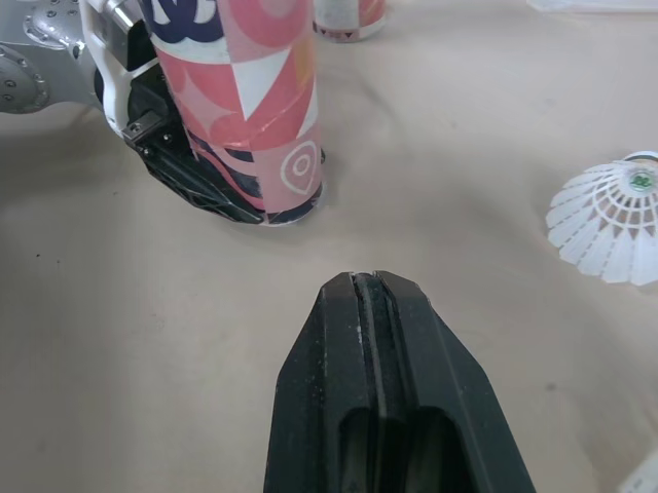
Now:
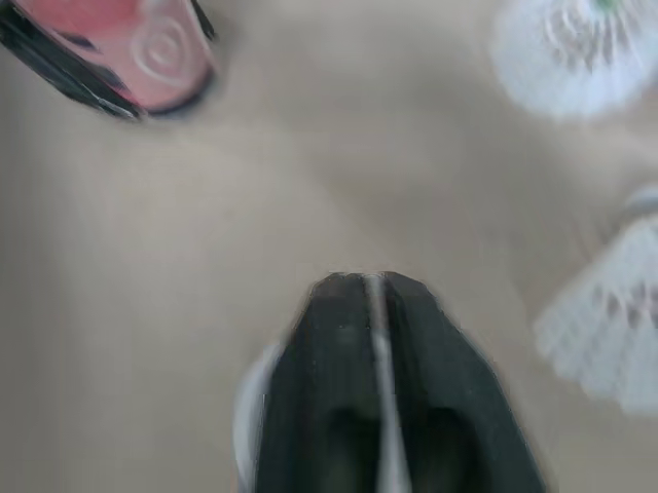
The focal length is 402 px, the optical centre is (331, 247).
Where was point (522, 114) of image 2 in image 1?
[575, 276]
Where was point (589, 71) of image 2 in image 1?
[634, 240]
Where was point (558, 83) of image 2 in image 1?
[606, 249]
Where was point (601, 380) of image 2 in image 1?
out of view
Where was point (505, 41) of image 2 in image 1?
[554, 206]
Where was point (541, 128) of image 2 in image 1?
[594, 291]
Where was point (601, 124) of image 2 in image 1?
[650, 291]
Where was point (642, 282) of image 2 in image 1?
out of view
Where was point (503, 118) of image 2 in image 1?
[558, 278]
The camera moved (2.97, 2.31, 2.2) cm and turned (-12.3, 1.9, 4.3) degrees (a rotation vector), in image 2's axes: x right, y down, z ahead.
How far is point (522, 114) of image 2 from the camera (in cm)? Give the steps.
Same point in image 1: (575, 276)
Lens distortion: small
Corrected for the turn = (575, 276) rotated by (12.3, -1.9, -4.3) degrees = (558, 172)
Shift in y = 172 - 114 = 58 px
Pixels from centre = 172 - 247 = -75 px
Depth = (focal length · move down - pixels from centre · move ahead) / shift = (402 · 2.31 - (-75) · 2.2) / 58 = (928.62 - (-165)) / 58 = 1093.62 / 58 = 18.9 cm
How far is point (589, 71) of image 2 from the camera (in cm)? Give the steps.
Same point in image 1: (634, 240)
Lens distortion: small
Corrected for the turn = (634, 240) rotated by (12.3, -1.9, -4.3) degrees = (618, 131)
Shift in y = 131 - 71 = 60 px
Pixels from centre = 131 - 247 = -116 px
Depth = (focal length · move down - pixels from centre · move ahead) / shift = (402 · 2.31 - (-116) · 2.2) / 60 = (928.62 - (-255.2)) / 60 = 1183.82 / 60 = 19.7 cm
